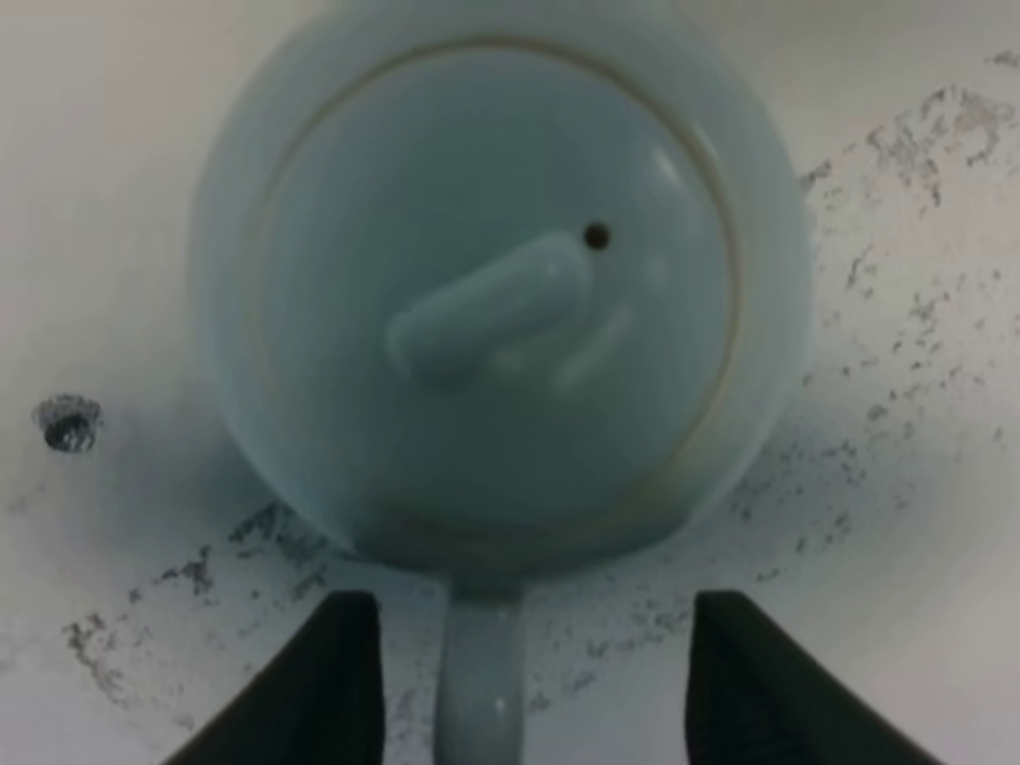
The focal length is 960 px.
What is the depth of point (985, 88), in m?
0.161
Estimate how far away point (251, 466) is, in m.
0.170
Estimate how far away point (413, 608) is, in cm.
17.4
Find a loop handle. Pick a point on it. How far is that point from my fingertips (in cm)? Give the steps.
Where the fingertips would meet: at (545, 624), depth ~ 12.4 cm
Loop handle: at (480, 687), depth ~ 17.7 cm
Forward = object depth - fingertip depth = 17.7 - 12.4 = 5.3 cm
Right of the fingertips ~ -1.0 cm
Down from the fingertips ~ 2.4 cm
Straight-line distance = sqrt(forward**2 + right**2 + down**2) = sqrt(5.3**2 + (-1.0)**2 + 2.4**2) = 5.9 cm
